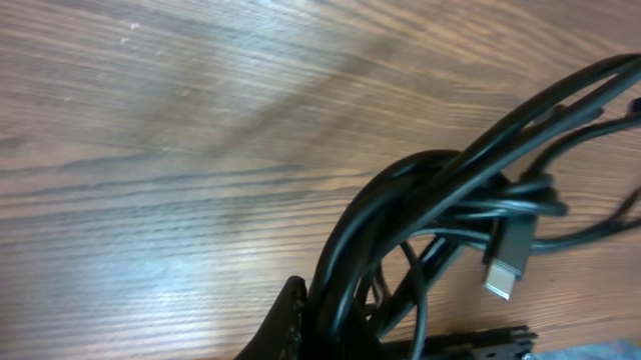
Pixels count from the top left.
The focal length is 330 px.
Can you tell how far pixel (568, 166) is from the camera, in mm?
380 mm

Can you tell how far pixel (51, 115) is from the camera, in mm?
204 mm

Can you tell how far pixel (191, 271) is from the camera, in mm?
270 mm

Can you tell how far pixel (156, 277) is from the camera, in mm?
262 mm

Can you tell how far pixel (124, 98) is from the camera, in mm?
214 mm

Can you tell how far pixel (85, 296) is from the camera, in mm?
249 mm

